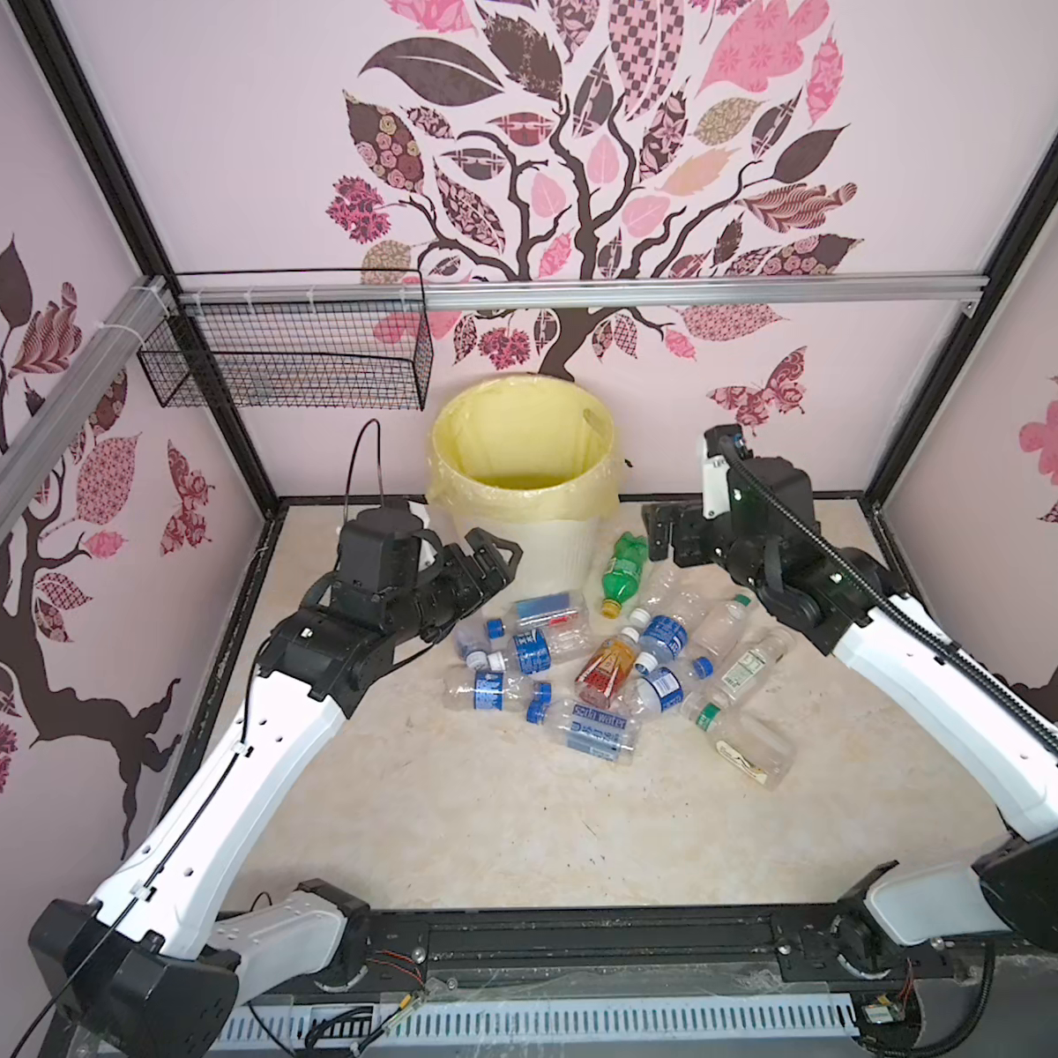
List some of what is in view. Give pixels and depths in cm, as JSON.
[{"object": "black wire mesh basket", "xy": [173, 388], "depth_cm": 90.0}, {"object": "soda water labelled bottle", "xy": [599, 733], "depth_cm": 87.4}, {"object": "clear slim bottle beside bin", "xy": [472, 639], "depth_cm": 101.2}]
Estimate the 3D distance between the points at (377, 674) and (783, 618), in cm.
34.2
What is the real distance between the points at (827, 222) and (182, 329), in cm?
94.0
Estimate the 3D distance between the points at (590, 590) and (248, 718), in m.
0.701
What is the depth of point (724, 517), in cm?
65.1
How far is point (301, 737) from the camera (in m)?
0.453
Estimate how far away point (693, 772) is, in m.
0.898
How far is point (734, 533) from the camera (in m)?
0.583
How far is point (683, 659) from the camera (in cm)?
99.6
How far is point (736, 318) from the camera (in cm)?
101.8
